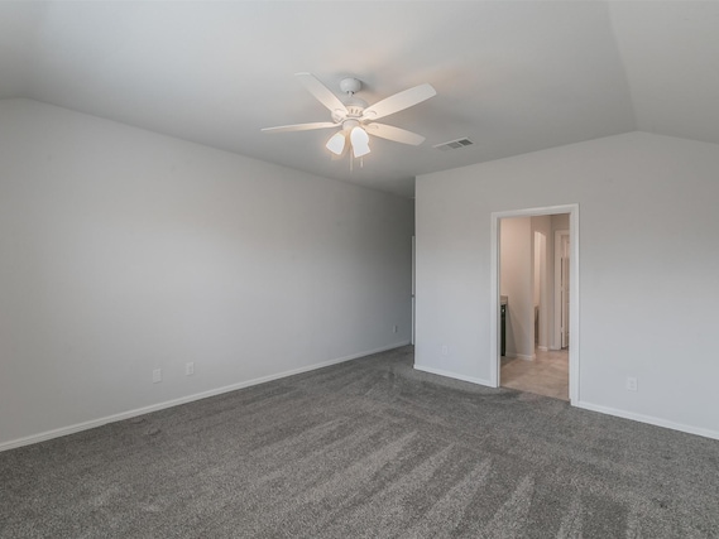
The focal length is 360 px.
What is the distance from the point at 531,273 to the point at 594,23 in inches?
163

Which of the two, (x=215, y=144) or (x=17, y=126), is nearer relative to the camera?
(x=17, y=126)

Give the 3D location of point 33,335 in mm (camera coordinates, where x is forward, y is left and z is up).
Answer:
(2797, 2555, -515)

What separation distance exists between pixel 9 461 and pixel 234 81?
3115mm

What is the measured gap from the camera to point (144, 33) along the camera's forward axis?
196cm

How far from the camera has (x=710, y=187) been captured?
3.00 m

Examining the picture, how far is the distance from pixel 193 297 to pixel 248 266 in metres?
0.71

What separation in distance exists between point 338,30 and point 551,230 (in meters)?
5.35

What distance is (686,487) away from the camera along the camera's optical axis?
2.30 metres

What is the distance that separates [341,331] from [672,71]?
436 cm

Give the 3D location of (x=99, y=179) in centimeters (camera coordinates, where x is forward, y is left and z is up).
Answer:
(313, 228, 78)

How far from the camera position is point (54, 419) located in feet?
9.51

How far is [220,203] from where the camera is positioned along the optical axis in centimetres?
395

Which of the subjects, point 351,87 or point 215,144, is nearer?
point 351,87

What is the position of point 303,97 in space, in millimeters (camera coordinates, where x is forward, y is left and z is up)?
(2659, 412, 1267)

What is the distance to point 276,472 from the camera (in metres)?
2.44

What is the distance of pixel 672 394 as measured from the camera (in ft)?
10.3

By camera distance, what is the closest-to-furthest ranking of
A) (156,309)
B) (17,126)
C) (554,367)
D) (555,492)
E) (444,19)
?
(444,19), (555,492), (17,126), (156,309), (554,367)

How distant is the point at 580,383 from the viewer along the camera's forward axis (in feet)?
11.9

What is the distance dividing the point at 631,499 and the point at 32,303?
14.3 feet

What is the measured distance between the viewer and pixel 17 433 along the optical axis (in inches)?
108

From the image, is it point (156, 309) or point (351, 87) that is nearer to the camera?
point (351, 87)

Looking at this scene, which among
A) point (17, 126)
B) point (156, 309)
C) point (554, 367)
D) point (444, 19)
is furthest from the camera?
point (554, 367)
